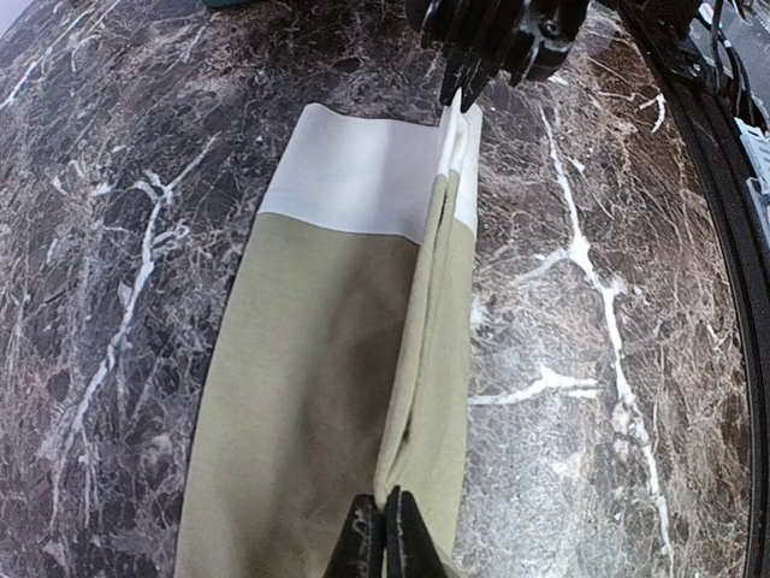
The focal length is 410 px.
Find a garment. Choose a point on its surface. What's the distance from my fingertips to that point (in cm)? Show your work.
Where the fingertips would meet: pixel (384, 509), depth: about 9.2 cm
Garment: pixel (335, 391), depth: about 16.4 cm
Ahead = object depth - fingertip depth = 16.4 - 9.2 = 7.2 cm
Right of the fingertips: about -1.9 cm
Down from the fingertips: about -1.3 cm
Total distance = sqrt(ahead^2 + right^2 + down^2) = sqrt(7.2^2 + (-1.9)^2 + (-1.3)^2) = 7.6 cm
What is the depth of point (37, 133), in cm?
22.3
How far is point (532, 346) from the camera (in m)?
0.17
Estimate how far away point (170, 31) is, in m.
0.26
